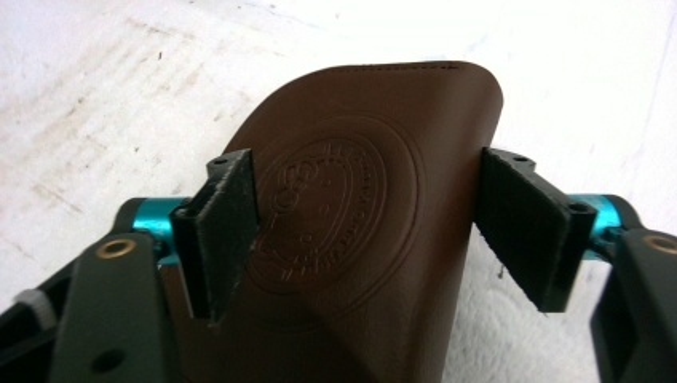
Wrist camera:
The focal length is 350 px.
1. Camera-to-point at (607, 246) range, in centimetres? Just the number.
7.2
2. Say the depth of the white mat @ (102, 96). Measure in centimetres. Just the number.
16.9
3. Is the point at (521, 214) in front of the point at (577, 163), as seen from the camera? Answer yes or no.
Yes.
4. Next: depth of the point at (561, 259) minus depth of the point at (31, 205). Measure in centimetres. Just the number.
-7.2
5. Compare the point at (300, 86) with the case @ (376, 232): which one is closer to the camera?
case @ (376, 232)
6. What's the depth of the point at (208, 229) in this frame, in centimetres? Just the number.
7.2
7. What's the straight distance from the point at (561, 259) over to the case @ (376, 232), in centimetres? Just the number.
4.0
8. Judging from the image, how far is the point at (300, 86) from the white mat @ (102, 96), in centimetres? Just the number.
10.9
